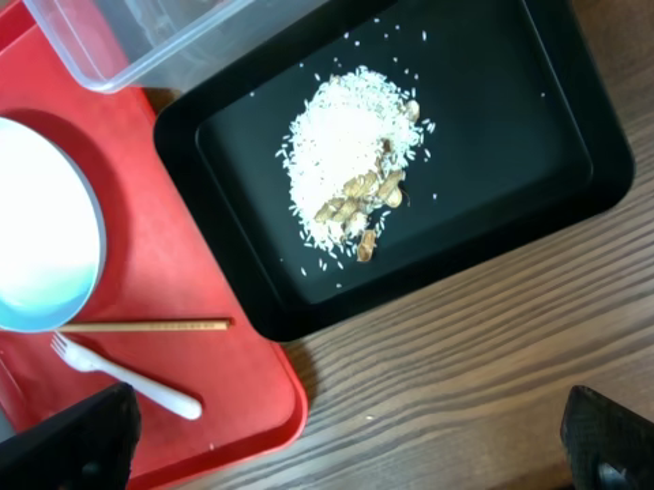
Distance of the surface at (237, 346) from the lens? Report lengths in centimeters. Depth: 37.7 centimeters.
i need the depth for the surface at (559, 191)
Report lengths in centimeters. I'd estimate 28.9 centimeters.
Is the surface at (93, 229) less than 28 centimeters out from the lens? nope
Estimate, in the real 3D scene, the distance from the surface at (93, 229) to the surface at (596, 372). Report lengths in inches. approx 16.2 inches
